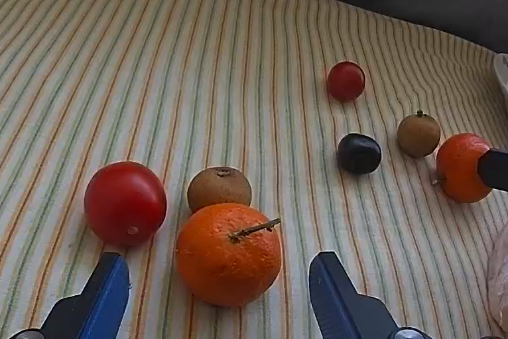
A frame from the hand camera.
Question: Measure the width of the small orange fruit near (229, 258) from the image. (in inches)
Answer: 1.4 inches

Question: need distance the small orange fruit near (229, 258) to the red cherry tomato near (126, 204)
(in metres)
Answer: 0.041 metres

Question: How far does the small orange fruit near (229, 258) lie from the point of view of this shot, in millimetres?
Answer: 127 millimetres

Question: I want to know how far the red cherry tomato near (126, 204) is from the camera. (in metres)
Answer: 0.140 metres

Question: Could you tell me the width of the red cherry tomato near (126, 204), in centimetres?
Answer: 3.0 centimetres

